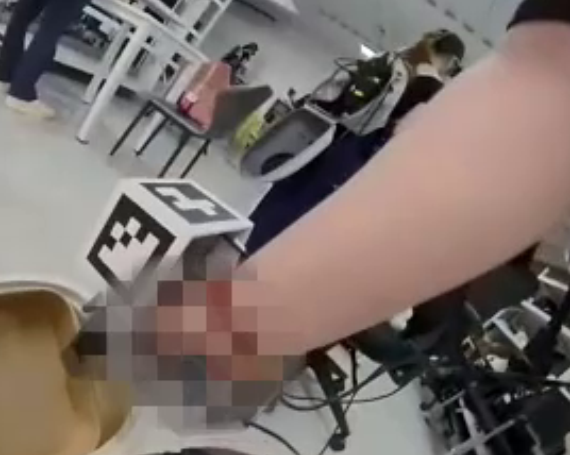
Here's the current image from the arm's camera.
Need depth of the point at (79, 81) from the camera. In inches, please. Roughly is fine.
94
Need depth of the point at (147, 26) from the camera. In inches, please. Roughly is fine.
54
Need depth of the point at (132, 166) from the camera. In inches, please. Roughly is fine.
66
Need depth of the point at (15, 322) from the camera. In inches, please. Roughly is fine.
9
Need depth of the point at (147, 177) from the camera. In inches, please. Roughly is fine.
68
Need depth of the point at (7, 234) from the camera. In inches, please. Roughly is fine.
26
